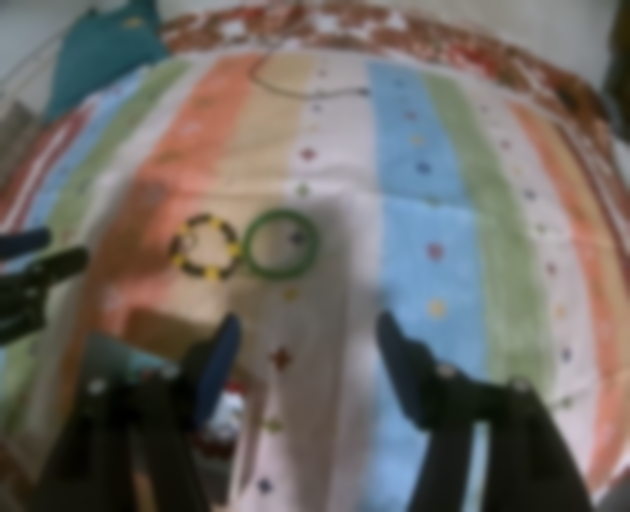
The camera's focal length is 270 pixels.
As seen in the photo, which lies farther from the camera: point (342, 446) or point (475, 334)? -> point (475, 334)
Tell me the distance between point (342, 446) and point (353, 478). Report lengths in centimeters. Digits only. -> 3.2
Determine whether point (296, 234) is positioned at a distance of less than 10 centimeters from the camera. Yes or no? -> No
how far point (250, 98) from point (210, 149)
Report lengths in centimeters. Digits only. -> 12.7
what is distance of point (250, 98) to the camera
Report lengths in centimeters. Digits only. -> 36.9
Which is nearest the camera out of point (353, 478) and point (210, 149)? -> point (353, 478)
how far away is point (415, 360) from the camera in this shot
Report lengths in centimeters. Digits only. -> 8.4
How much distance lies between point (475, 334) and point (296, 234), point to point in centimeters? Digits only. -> 20.3
